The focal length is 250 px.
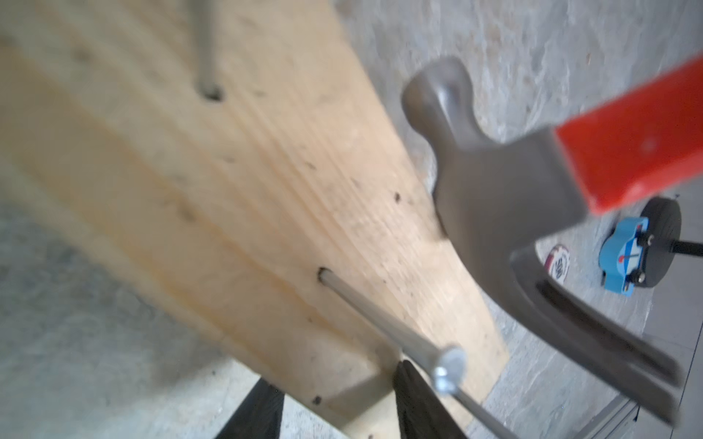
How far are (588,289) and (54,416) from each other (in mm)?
402

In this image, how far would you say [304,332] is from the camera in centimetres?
7.0

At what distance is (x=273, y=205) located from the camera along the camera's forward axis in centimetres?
6.3

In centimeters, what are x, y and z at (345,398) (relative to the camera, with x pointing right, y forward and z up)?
(0.1, 8.1, -5.2)

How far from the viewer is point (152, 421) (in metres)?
0.091

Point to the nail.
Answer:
(380, 322)

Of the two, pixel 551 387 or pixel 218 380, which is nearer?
pixel 218 380

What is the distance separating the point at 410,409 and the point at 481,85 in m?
0.159

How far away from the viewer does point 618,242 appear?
0.252m

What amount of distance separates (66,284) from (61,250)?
0.033 feet

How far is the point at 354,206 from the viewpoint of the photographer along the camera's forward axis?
7.3 centimetres

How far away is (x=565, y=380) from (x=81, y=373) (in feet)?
1.337

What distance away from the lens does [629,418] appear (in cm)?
42.2

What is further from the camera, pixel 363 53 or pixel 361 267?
pixel 363 53

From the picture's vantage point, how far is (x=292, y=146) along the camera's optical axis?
0.211ft

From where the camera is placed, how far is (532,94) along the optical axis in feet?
0.546

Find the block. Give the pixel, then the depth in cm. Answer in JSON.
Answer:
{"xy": [266, 189], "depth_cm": 6.2}

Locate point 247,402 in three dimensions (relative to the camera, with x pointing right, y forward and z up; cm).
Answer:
(-2.7, 7.1, -4.7)

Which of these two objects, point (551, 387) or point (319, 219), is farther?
point (551, 387)
